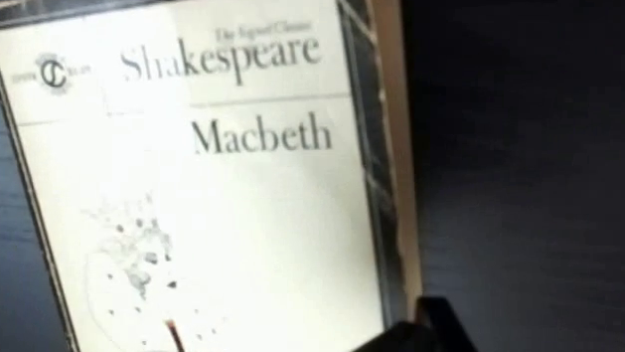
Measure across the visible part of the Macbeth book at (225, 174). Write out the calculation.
True size ≈ 11.3 cm
Endpoints: (33, 209), (408, 141)
Apparent size = √((408 - 33)² + (209 - 141)²) = 381 px
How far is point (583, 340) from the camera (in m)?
0.218
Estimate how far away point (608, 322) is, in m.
0.215
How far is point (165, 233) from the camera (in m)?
0.214
